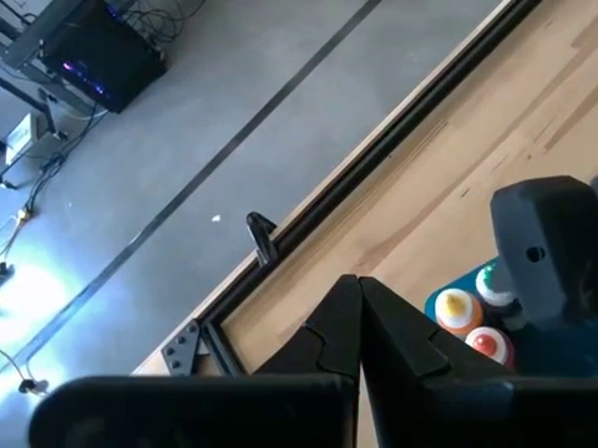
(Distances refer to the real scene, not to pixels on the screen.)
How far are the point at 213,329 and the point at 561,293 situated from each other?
1.361 ft

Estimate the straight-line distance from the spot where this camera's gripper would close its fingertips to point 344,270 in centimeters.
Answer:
35.7

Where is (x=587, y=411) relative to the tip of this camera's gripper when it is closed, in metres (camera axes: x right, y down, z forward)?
(0.008, -0.003, -0.075)

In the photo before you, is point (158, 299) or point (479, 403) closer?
point (479, 403)

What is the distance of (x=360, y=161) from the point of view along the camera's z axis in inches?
19.49

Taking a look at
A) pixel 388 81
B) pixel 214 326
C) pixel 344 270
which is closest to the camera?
pixel 344 270

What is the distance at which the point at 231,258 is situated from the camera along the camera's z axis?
5.813 feet

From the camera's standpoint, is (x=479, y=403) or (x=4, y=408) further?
(x=4, y=408)

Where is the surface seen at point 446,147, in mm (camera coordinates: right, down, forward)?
(173, -90, 461)

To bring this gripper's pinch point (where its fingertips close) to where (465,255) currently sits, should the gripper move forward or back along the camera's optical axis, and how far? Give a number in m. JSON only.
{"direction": "forward", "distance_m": 0.292}

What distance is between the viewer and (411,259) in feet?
1.401

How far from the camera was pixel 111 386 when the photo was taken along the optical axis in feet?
0.115

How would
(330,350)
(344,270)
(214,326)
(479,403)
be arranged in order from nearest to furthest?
(479,403), (330,350), (344,270), (214,326)

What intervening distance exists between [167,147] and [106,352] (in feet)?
3.766

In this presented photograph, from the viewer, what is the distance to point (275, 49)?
7.438 ft

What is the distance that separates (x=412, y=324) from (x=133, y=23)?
3.294m

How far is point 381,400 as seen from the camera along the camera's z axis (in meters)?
0.078

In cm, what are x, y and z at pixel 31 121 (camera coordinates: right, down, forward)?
(-189.3, -73.0, 298.6)

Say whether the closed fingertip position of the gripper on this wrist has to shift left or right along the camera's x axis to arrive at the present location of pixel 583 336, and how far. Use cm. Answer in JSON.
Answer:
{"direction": "right", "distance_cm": 22.2}

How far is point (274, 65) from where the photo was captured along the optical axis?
7.259 feet

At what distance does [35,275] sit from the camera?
2.479 metres

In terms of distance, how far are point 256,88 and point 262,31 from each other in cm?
46.2

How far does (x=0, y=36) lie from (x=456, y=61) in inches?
124.68

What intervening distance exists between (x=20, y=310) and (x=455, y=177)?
268.3 centimetres

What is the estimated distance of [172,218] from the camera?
2.089m

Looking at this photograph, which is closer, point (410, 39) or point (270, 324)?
point (270, 324)

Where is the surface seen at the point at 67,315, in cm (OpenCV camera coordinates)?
(-119.9, 47.8, 216.9)
